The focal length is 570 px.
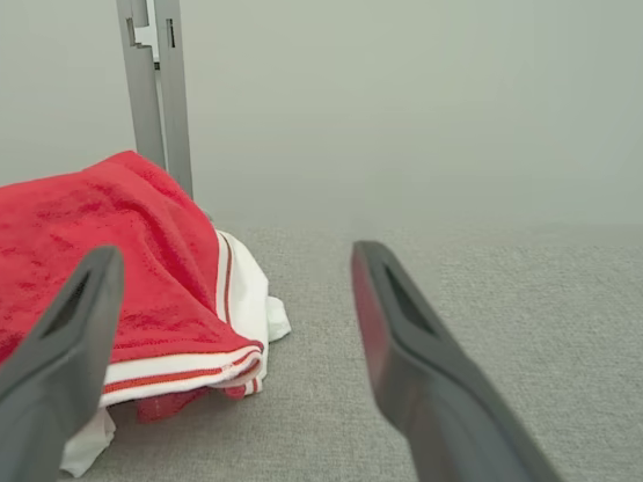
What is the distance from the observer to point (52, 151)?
0.767 metres

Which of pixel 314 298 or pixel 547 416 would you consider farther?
pixel 314 298

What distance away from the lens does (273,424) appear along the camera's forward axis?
0.282 metres

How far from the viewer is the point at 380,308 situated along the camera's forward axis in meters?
0.096

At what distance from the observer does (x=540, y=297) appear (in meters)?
0.400

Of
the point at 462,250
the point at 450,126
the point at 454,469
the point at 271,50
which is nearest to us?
the point at 454,469

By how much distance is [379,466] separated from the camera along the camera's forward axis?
0.268 m

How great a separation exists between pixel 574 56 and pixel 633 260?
15.13 inches

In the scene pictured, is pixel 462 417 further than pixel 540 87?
No

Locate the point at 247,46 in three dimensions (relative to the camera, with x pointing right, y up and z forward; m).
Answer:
(-0.092, 0.245, 0.711)

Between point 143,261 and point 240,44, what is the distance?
520mm

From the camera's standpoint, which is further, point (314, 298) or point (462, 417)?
point (314, 298)

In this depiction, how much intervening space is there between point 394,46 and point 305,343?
0.501 meters

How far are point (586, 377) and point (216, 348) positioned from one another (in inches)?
7.90

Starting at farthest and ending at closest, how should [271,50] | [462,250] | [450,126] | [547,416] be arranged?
1. [450,126]
2. [271,50]
3. [462,250]
4. [547,416]

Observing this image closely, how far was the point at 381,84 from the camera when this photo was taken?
29.36 inches

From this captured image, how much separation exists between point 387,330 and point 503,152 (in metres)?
0.754

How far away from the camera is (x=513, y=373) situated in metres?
0.329

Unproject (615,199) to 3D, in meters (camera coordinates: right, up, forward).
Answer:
(0.389, 0.056, 0.843)

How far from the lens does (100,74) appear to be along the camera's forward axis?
2.369 ft

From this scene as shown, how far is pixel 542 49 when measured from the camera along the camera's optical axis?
2.432 feet

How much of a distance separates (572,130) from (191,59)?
0.496 metres

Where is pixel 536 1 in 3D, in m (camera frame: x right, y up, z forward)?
(0.251, 0.283, 0.714)
